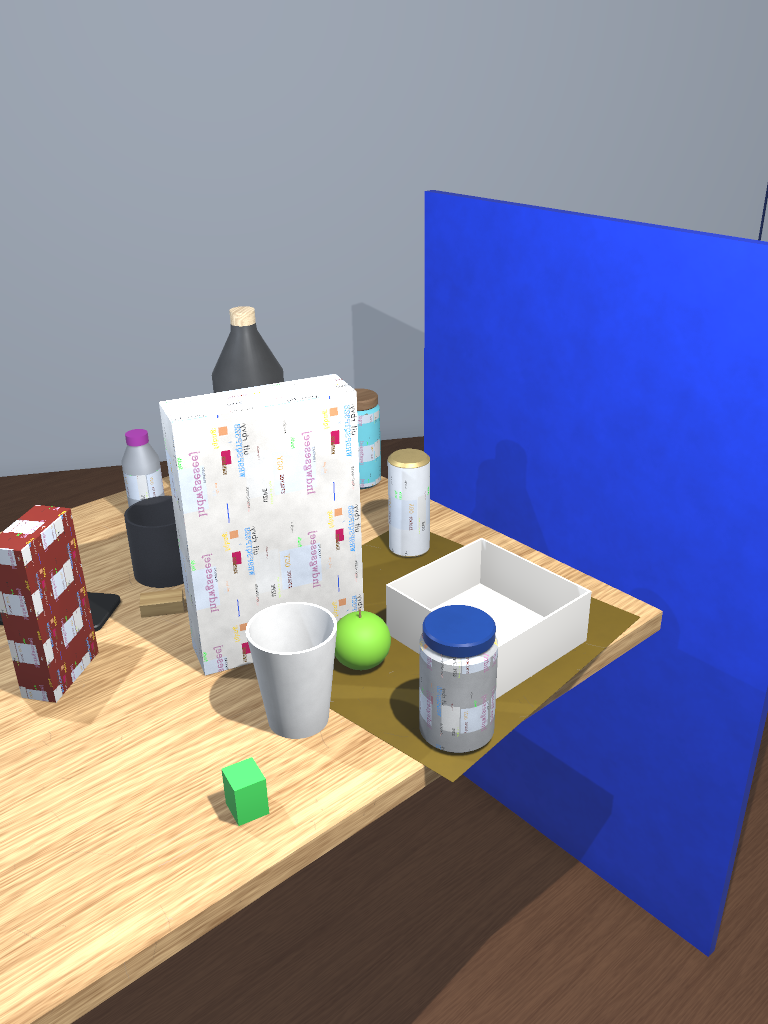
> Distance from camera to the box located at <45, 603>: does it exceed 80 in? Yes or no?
No.
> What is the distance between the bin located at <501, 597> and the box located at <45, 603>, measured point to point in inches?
Approximately 20.1 in.
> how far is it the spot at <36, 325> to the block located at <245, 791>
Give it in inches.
Best guess: 113.1 in.
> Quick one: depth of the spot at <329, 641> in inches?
Approximately 33.7 in.
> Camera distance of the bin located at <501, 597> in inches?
It's about 43.6 in away.
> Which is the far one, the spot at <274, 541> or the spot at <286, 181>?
the spot at <286, 181>
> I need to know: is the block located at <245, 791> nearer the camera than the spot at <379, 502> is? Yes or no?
Yes.
